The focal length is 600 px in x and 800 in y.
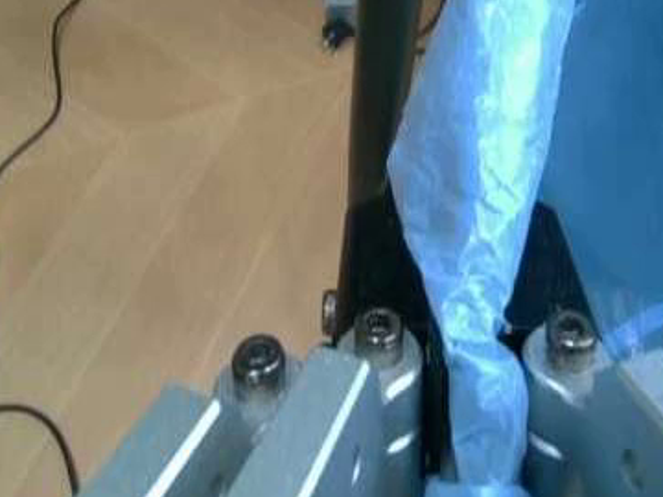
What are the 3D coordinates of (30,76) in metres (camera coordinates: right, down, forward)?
(-0.495, -0.217, 1.028)

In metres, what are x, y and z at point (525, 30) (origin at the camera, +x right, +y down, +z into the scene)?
(0.032, -0.026, 0.092)

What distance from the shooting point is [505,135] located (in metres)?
0.093

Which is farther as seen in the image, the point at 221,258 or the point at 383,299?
the point at 221,258

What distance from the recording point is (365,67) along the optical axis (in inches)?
17.04

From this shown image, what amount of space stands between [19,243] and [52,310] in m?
0.102

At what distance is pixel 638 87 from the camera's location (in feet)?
0.591

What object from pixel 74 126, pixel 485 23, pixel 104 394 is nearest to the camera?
pixel 485 23

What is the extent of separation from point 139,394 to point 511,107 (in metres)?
0.831

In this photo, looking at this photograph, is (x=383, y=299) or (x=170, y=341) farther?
(x=170, y=341)

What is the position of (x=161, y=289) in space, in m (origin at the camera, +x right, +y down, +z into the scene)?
(-0.243, 0.043, 0.901)

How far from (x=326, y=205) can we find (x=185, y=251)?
0.217 metres

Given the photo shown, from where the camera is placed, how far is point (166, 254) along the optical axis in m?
0.917

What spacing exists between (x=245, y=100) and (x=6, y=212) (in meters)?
0.379

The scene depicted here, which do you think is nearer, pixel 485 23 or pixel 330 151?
pixel 485 23

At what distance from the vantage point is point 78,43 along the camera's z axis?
1.044 m

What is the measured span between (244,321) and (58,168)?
36.0cm

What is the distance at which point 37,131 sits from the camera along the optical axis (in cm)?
99.4

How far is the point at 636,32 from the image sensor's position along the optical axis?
0.168 metres

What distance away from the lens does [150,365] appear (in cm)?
86.8

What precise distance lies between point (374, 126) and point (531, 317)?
1.283 ft

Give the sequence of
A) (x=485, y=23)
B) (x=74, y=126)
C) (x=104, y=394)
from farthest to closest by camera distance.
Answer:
1. (x=74, y=126)
2. (x=104, y=394)
3. (x=485, y=23)

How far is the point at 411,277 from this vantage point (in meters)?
0.102
